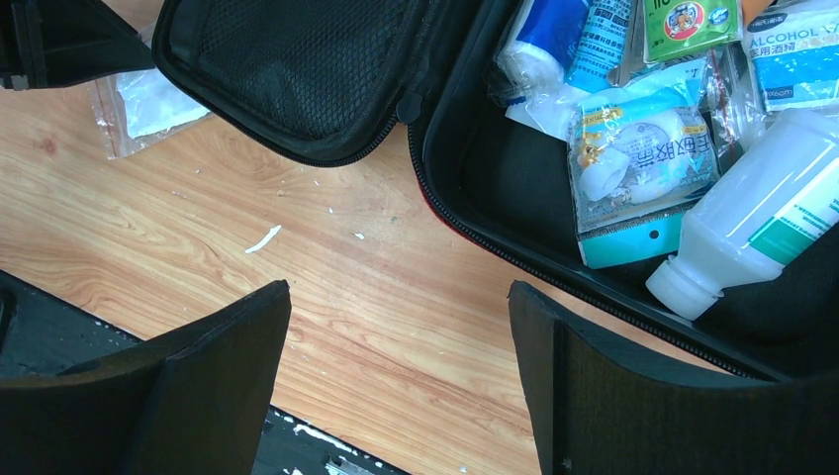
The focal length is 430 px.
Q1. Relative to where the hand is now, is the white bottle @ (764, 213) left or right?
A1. right

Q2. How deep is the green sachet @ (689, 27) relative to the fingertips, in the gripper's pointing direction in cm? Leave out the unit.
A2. 10.3

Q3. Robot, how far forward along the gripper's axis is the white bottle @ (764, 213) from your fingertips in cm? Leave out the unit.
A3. 4.0

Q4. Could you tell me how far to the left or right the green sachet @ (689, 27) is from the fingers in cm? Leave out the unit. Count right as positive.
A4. 12.2

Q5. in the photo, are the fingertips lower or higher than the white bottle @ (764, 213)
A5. lower

